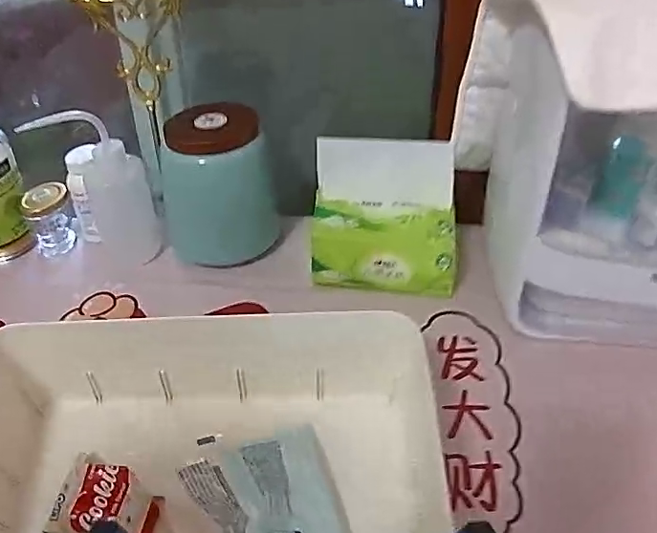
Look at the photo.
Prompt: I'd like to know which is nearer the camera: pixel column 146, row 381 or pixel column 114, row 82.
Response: pixel column 146, row 381

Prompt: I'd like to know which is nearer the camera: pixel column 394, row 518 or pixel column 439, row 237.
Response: pixel column 394, row 518

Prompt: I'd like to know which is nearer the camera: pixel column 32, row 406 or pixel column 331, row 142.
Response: pixel column 32, row 406

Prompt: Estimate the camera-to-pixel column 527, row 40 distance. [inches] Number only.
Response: 15.8

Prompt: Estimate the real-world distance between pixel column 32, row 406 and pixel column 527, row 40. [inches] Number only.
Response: 18.7

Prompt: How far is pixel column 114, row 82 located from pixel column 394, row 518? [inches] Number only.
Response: 19.4

